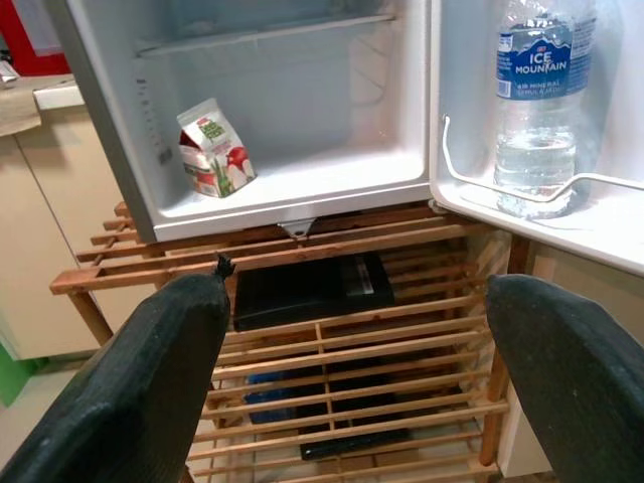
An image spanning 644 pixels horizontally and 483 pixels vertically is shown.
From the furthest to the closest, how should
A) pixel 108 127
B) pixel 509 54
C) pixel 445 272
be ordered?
pixel 445 272 → pixel 108 127 → pixel 509 54

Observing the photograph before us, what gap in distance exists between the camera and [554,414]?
0.075m

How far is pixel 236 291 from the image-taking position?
2.264 ft

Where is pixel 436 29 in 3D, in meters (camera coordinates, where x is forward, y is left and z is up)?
(0.331, -0.090, 0.173)

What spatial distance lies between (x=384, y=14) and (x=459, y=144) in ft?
0.908

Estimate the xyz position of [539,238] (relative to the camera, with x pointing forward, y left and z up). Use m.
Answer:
(0.335, -0.175, 0.003)

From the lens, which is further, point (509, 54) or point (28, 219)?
point (28, 219)

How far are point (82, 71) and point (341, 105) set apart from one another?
0.359 m

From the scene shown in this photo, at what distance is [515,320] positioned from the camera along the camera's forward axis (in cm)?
8.6

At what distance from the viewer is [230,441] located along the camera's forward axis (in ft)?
2.571

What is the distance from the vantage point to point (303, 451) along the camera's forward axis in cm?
83.7

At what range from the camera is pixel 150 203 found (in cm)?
50.7

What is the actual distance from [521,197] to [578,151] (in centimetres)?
5.2

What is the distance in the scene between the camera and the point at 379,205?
1.753 ft

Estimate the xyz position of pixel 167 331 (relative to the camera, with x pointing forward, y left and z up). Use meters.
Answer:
(0.068, 0.026, -0.015)

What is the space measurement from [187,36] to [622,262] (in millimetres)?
621

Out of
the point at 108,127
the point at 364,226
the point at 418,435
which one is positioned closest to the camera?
the point at 108,127

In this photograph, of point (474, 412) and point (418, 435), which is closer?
point (474, 412)

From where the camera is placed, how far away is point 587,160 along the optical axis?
0.324 metres

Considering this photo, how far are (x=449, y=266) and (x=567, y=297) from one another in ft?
2.242

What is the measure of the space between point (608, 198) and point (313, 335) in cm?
45.3

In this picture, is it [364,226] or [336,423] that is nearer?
[364,226]

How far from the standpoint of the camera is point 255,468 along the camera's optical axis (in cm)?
85.6
